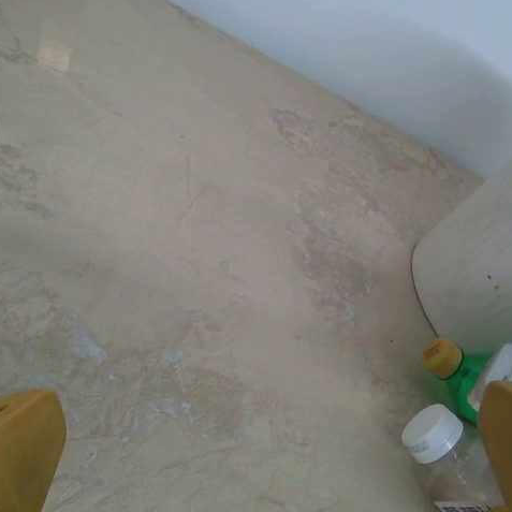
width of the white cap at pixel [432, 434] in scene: 4 cm.
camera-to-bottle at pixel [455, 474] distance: 28 cm.
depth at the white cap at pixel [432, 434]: 28 cm.
